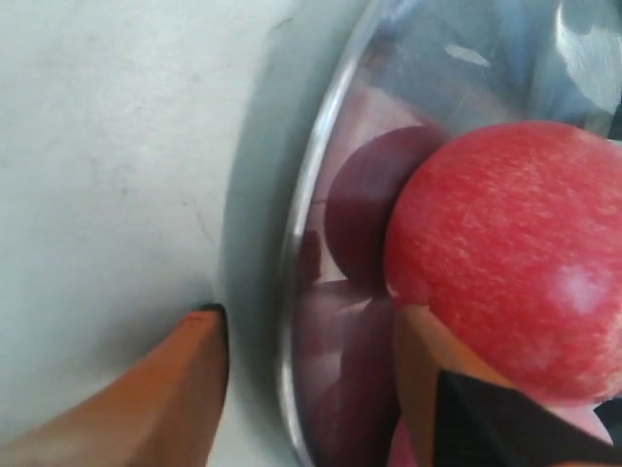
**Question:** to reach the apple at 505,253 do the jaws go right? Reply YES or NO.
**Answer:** YES

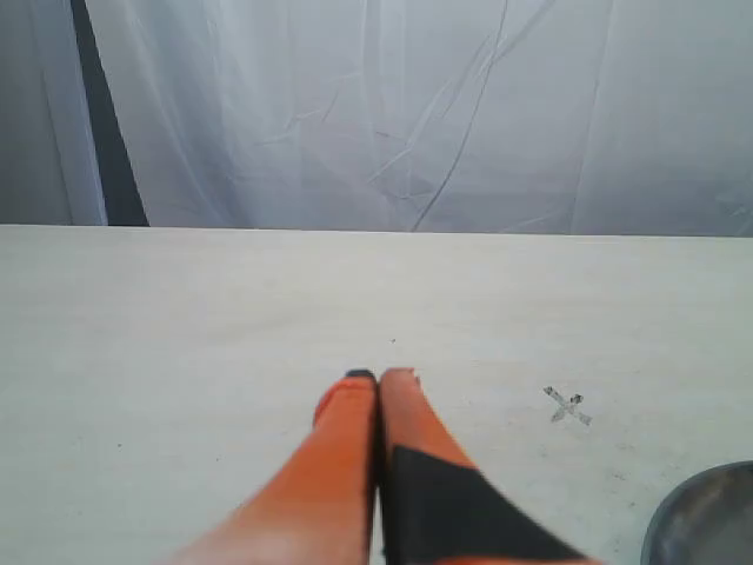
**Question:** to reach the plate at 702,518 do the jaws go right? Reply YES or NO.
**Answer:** YES

